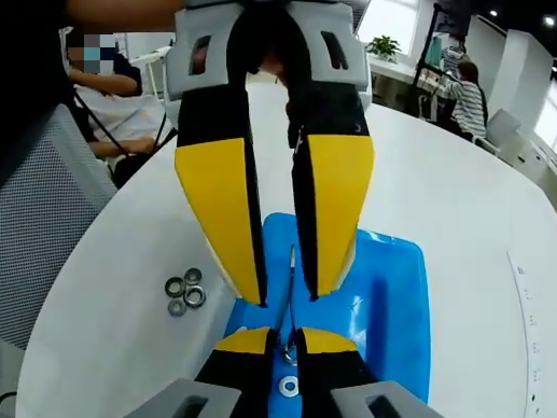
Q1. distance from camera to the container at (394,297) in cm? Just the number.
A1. 15.6

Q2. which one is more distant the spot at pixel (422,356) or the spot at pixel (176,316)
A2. spot at pixel (176,316)

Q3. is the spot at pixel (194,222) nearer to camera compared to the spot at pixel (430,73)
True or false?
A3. true

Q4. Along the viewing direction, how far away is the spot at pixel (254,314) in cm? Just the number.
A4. 15.9

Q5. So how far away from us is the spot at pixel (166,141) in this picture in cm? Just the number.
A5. 73.8

